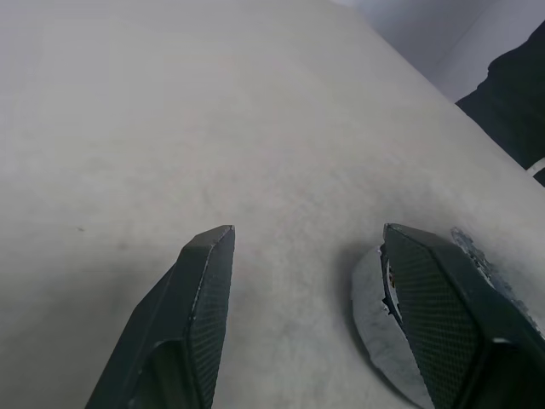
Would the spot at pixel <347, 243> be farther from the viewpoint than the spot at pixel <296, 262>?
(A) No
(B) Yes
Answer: (B) Yes
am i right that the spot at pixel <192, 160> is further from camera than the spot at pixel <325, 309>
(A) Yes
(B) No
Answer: (A) Yes
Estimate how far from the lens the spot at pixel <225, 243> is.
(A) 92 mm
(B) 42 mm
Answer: (A) 92 mm
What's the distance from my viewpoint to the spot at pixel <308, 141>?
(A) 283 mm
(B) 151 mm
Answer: (A) 283 mm
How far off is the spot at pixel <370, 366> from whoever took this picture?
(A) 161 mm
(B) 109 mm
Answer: (A) 161 mm
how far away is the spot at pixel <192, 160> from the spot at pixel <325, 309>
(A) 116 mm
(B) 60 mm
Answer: (A) 116 mm
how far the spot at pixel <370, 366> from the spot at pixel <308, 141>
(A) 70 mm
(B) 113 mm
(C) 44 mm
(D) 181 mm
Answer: (D) 181 mm
